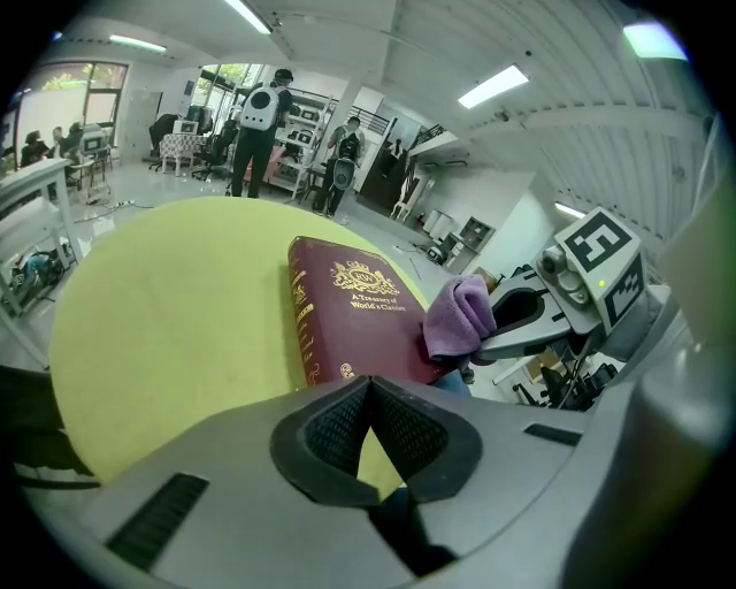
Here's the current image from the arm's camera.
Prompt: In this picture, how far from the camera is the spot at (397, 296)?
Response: I'd estimate 0.236 metres.

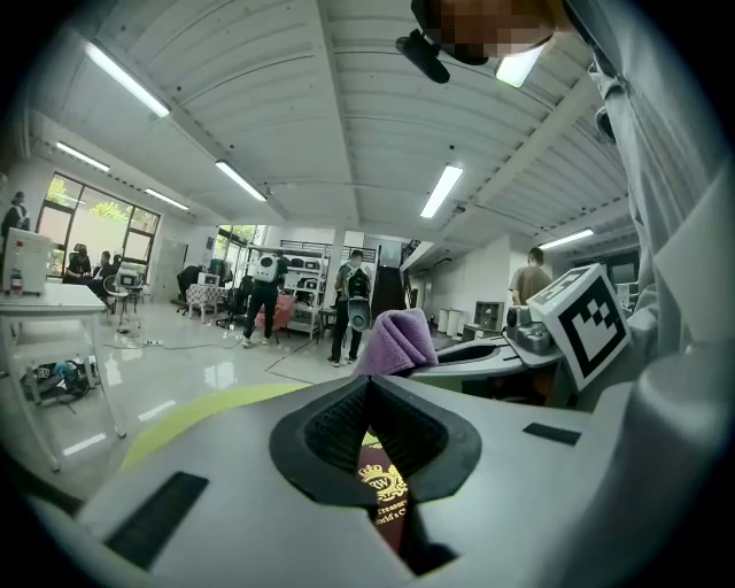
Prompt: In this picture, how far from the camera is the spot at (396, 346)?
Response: I'd estimate 0.168 metres.

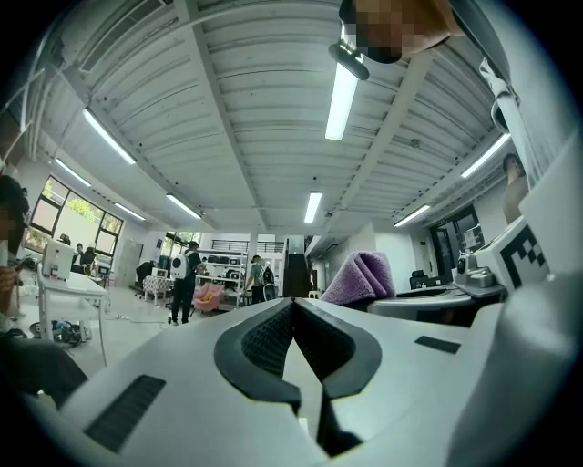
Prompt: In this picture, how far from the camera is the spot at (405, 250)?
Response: I'd estimate 3.706 metres.

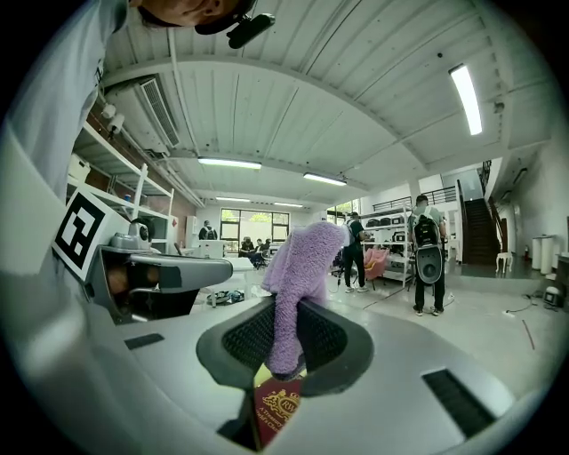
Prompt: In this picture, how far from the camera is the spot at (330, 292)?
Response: I'd estimate 2.713 metres.

